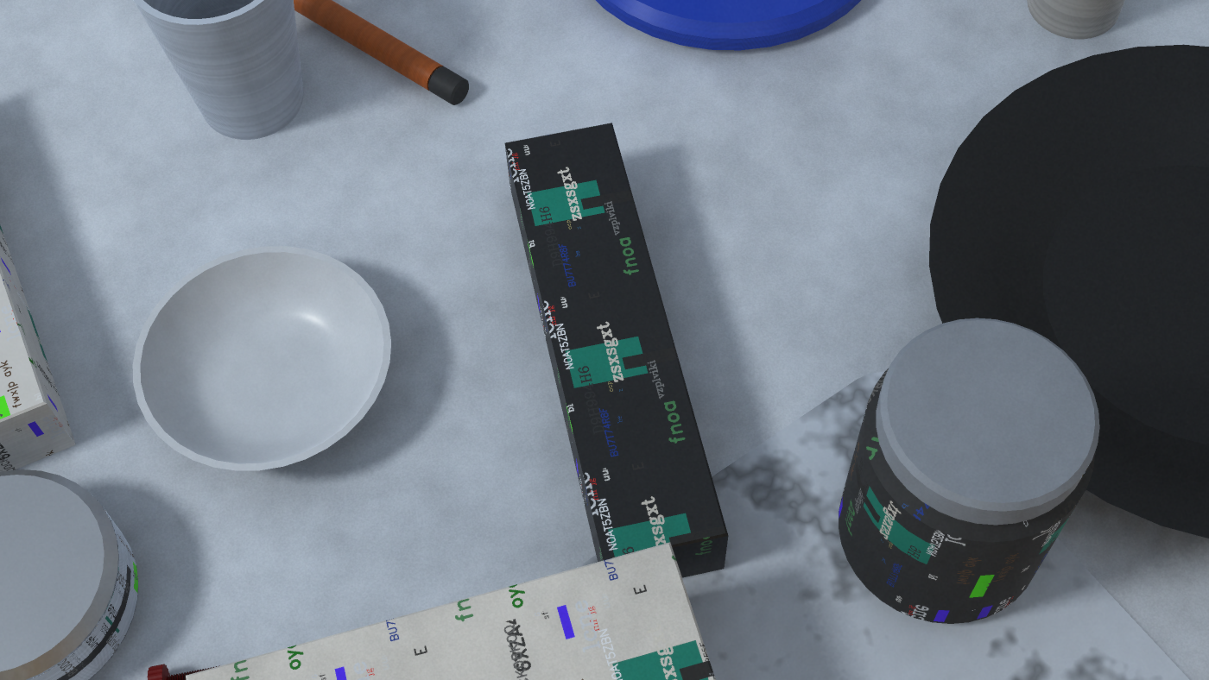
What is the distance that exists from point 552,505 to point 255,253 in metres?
0.162

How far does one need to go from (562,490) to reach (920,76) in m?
0.262

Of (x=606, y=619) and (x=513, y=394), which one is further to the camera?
(x=513, y=394)

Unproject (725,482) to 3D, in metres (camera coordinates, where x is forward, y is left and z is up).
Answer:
(0.615, -0.048, -0.056)

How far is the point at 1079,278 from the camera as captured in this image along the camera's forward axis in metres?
0.655

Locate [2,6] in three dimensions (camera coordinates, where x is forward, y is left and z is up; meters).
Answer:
(0.747, 0.288, 0.160)

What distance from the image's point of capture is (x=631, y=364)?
0.603 metres

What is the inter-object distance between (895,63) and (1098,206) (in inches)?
4.54

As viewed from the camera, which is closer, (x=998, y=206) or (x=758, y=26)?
(x=998, y=206)

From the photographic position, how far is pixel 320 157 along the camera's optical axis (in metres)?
0.699

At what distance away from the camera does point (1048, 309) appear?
0.648 meters

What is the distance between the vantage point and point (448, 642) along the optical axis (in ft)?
1.714

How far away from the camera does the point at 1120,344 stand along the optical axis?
0.639m

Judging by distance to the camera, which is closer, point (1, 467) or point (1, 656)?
point (1, 656)

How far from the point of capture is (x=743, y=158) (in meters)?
0.695

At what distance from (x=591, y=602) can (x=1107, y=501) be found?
201 millimetres

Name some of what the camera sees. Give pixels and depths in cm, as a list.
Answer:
- box [613, 352]: 60.6 cm

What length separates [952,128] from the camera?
701 millimetres
